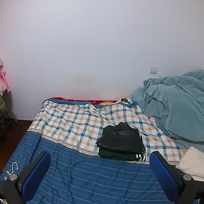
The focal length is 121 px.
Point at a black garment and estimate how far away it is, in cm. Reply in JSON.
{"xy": [121, 139], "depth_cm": 79.1}
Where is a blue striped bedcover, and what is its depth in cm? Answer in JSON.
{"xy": [90, 187], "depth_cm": 60.2}
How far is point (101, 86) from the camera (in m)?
1.277
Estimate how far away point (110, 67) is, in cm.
113.7
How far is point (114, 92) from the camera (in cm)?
130.4
